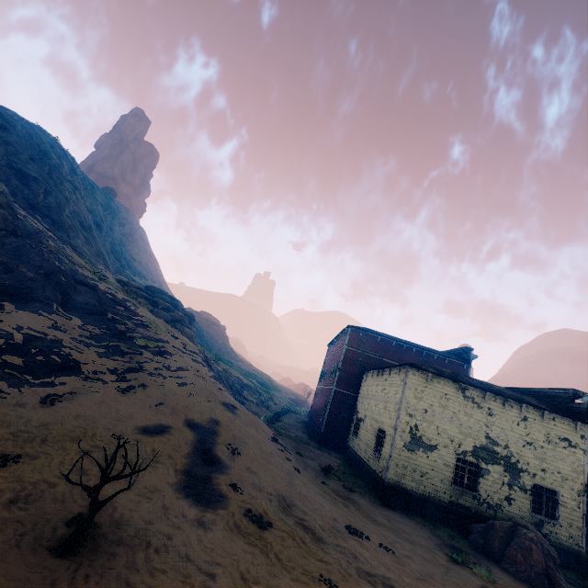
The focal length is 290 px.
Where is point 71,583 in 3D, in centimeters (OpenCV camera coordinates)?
(-355, 462, 468)

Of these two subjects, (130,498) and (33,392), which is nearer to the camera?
(130,498)

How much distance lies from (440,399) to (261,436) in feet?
32.9

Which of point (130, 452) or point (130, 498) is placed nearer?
point (130, 498)

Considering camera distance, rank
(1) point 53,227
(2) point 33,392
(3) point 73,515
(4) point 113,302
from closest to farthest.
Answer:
1. (3) point 73,515
2. (2) point 33,392
3. (4) point 113,302
4. (1) point 53,227

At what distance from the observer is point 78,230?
31.7 metres

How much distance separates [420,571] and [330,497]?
14.3ft

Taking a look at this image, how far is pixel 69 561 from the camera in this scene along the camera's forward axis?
503 cm

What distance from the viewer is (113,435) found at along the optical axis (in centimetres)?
1027

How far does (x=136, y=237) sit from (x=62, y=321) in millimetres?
61467

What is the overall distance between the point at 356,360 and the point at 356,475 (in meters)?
10.6

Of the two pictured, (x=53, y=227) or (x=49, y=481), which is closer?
(x=49, y=481)

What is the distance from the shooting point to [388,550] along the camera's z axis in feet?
32.0

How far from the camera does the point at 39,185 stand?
95.6 ft

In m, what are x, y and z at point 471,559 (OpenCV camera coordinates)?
(7.04, 10.50, 11.65)

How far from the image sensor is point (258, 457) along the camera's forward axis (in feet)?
42.1

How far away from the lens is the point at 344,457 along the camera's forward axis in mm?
23391

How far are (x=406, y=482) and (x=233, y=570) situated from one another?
472 inches

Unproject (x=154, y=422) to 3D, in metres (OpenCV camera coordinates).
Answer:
(-5.71, 5.26, 12.07)

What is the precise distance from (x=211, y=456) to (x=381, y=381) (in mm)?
13287

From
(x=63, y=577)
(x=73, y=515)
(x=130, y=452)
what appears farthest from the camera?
(x=130, y=452)

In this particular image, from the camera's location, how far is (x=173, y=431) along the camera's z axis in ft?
39.1

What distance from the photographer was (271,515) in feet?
29.7
